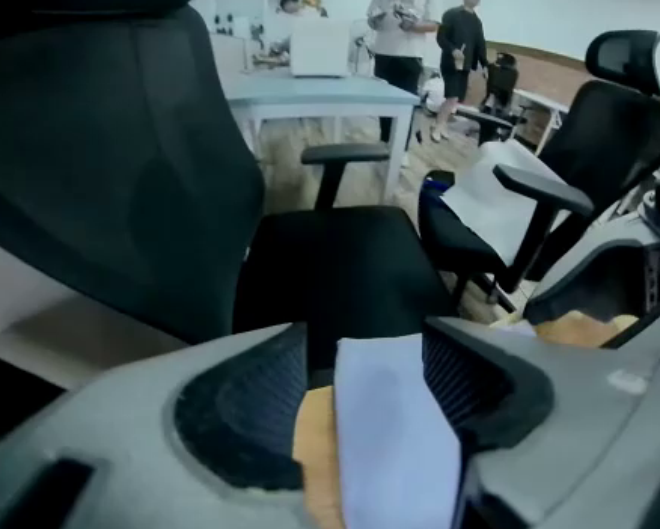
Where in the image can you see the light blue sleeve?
[389, 463]

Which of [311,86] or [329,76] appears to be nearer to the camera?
[311,86]

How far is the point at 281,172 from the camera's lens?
1.79m

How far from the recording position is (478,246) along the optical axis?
0.61 meters

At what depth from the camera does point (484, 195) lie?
0.65m

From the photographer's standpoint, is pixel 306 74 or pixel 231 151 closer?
pixel 231 151

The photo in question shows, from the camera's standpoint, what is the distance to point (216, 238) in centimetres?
36.4

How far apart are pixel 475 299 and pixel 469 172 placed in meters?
0.69

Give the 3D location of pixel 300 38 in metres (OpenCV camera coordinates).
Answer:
(-0.159, -0.944, 0.674)

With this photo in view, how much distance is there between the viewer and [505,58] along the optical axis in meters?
1.51

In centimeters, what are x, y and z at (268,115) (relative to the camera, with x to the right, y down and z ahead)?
(-20.2, -45.0, 60.0)

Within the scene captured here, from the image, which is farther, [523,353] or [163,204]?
[163,204]

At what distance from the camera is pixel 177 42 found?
21.7cm

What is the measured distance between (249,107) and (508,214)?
0.89m

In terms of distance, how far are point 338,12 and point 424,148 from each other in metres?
2.85

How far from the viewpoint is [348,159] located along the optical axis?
1.899ft

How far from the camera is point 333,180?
25.56 inches

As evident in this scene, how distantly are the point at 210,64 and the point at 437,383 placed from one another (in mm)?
560
